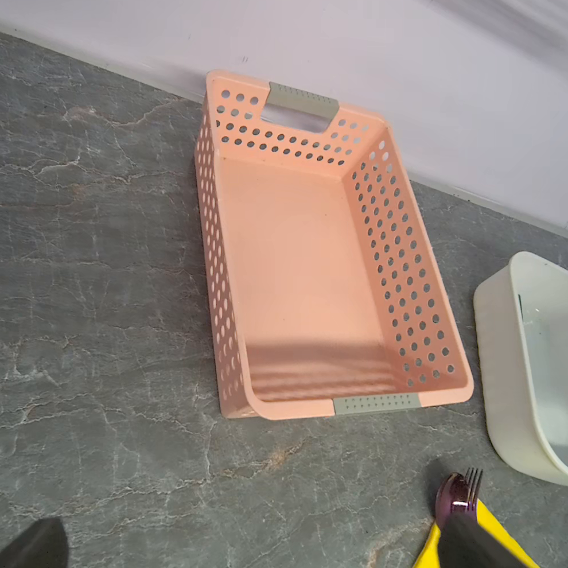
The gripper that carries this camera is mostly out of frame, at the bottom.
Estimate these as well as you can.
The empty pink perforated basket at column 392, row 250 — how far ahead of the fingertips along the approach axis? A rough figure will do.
approx. 332 millimeters
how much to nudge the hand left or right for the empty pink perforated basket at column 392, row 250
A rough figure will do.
160 millimeters to the right
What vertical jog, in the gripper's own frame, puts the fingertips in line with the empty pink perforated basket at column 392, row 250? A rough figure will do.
33 millimeters down
